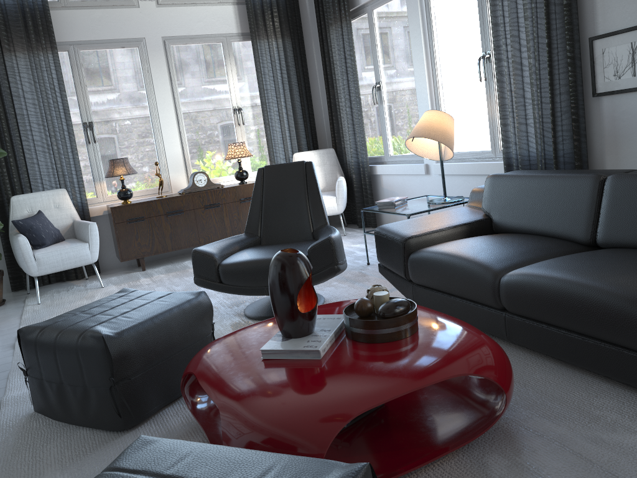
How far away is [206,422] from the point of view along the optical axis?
1871mm

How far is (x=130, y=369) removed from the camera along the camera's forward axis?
6.56 ft

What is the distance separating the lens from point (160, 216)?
486 centimetres

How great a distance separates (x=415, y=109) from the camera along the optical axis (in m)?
4.71

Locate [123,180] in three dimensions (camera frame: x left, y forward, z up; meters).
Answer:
(1.71, 4.82, 0.32)

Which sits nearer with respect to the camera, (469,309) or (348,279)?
(469,309)

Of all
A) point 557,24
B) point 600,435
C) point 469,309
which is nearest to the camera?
point 600,435

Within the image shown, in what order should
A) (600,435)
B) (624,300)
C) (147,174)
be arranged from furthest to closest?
(147,174)
(624,300)
(600,435)

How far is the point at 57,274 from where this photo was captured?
4.90 meters

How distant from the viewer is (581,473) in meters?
1.42

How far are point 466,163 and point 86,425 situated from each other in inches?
121

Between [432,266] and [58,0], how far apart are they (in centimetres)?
420

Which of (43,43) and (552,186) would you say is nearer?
(552,186)

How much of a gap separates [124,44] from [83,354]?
12.6ft

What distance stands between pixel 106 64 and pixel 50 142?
2.95 feet

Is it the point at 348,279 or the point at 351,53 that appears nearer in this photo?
the point at 348,279

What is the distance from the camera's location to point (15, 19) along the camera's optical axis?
15.0 feet

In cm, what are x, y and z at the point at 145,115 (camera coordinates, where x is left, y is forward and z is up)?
(164, 523, 96)

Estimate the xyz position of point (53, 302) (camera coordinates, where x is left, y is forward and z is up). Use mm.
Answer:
(1996, 4156, -647)

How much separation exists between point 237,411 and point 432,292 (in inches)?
54.6

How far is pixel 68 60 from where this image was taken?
4922mm

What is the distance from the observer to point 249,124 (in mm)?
5681

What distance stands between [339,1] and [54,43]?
8.43ft
